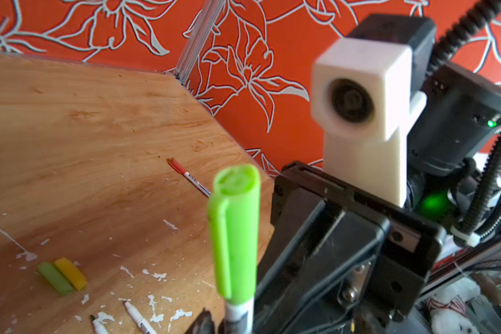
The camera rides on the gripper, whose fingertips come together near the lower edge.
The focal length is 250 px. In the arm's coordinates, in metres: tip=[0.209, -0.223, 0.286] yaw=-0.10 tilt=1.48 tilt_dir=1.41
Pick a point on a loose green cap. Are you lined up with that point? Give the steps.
Loose green cap: pixel (54, 278)
Going straight down, the gripper lands at: (272, 328)
Error right in the image ≈ -0.125 m
Error up in the image ≈ 0.127 m
Image right, in the arm's axes = (cos(yaw), sin(yaw)) = (cos(-0.10), sin(-0.10)) = (0.995, -0.100)
Image up, in the arm's axes = (-sin(yaw), cos(yaw)) = (0.100, 0.995)
Move = error right × image right + error up × image up = -0.125 × (0.995, -0.100) + 0.127 × (0.100, 0.995) = (-0.112, 0.139) m
Target = tip + move = (0.209, -0.223) + (-0.112, 0.139) = (0.097, -0.084) m
Distance to move = √((-0.112)² + 0.139²) = 0.179 m
Lined up (within 0.02 m)? 0.179 ≥ 0.02, so no
